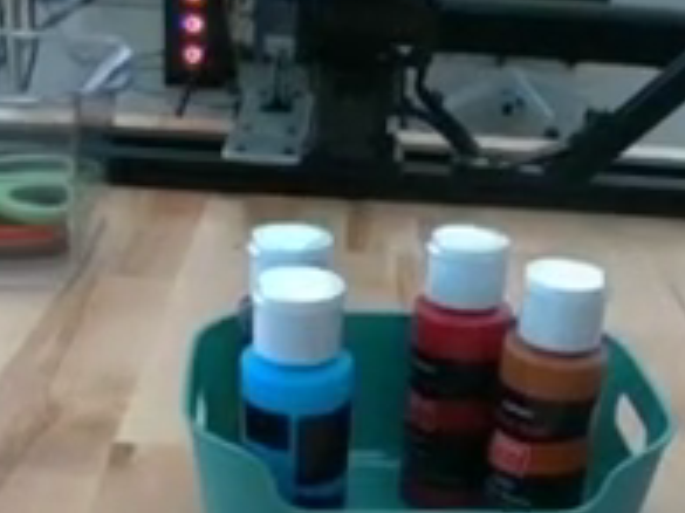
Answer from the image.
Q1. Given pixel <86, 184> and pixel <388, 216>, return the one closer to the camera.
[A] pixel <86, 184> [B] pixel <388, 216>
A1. A

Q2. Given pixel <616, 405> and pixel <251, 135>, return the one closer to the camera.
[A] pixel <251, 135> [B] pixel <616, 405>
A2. B

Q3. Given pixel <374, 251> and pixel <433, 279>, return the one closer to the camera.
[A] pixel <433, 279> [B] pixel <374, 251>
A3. A

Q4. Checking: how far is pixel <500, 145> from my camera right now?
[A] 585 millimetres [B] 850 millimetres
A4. B

